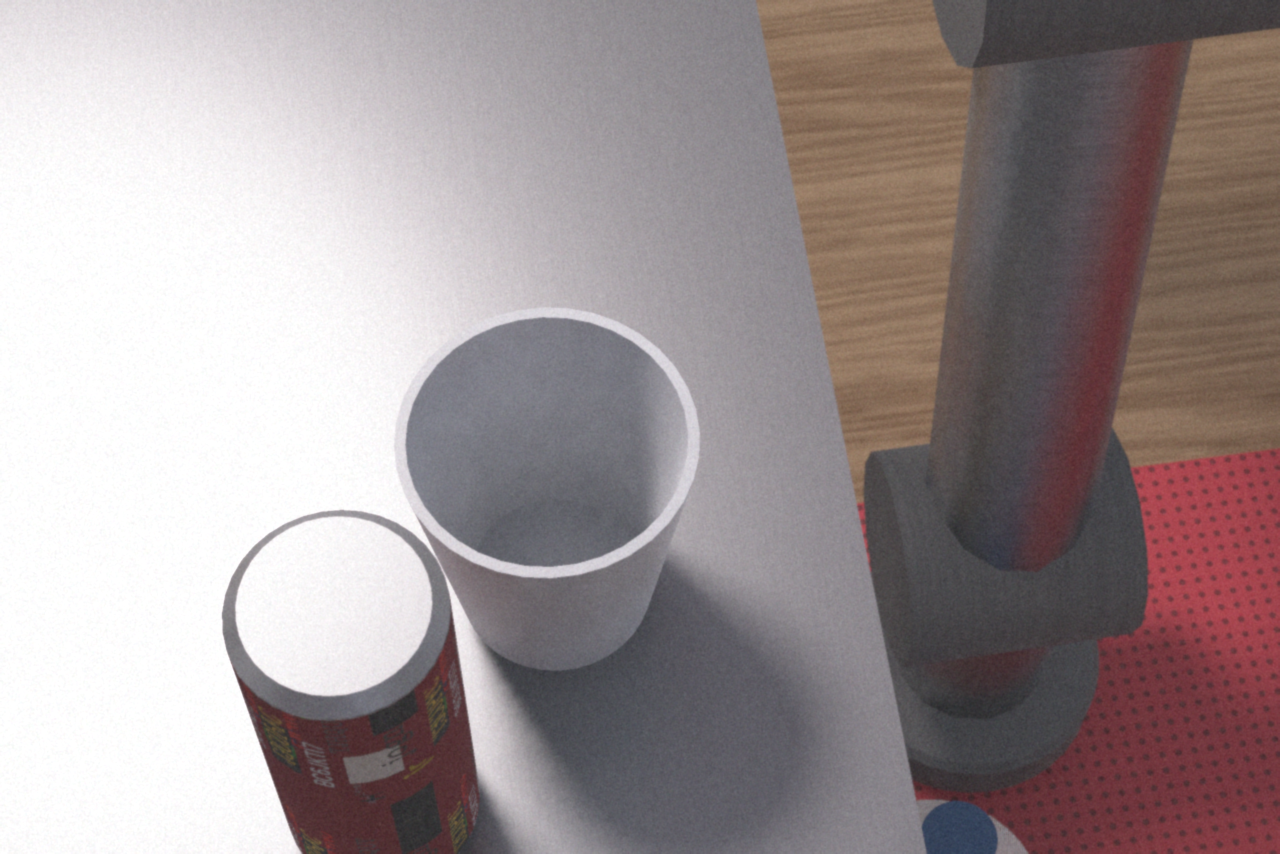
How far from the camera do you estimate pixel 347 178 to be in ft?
2.620

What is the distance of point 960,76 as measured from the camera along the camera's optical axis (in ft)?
7.754

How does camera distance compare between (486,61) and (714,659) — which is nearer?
(714,659)

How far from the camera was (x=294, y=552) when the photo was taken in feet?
1.931

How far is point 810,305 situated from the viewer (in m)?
0.777

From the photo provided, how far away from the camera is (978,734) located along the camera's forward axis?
1.290 m

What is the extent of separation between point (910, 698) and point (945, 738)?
2.7cm

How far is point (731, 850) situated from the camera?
694mm

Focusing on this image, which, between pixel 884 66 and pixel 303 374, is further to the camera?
pixel 884 66

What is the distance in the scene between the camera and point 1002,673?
1241mm

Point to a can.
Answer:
(354, 685)

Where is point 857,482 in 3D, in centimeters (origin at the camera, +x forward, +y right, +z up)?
(216.2, 18.5, -4.7)

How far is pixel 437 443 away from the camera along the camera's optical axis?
68.3 cm

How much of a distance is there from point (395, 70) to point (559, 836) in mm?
264

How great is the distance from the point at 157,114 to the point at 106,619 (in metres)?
0.176

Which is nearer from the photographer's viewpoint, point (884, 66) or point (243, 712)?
point (243, 712)

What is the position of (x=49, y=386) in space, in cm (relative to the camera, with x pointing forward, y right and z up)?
(76.3, -17.8, 1.2)

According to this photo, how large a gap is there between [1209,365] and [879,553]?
1079 mm
